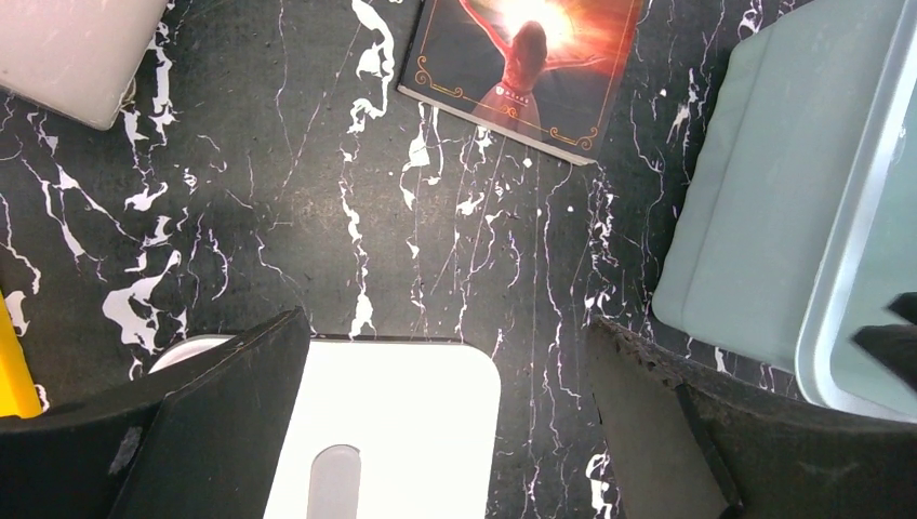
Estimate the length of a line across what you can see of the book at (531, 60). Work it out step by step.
Actual size: about 14.4 cm
Endpoints: (417, 27), (618, 85)
Size in pixels = sqrt((618 - 417)^2 + (85 - 27)^2) = 209 px
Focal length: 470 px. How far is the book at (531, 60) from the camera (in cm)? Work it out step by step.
Distance from the camera = focal length * actual size / size in pixels = 470 * 14.4 / 209 = 32.4 cm
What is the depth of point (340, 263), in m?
0.290
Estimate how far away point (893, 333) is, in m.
0.228
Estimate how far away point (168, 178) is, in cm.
25.3
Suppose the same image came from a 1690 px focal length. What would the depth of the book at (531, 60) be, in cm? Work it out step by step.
Distance from the camera = focal length * actual size / size in pixels = 1690 * 14.4 / 209 = 116.4 cm
